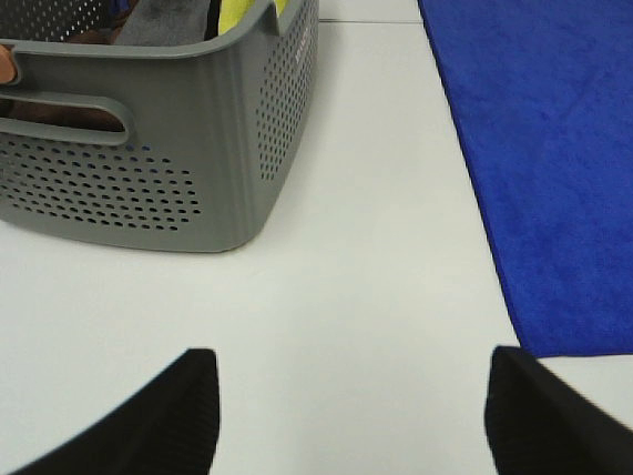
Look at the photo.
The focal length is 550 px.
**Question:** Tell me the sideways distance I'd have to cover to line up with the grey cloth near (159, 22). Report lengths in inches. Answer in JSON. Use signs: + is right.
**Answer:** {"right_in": -6.1}

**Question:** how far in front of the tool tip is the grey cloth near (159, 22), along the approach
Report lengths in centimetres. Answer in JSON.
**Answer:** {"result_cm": 39.4}

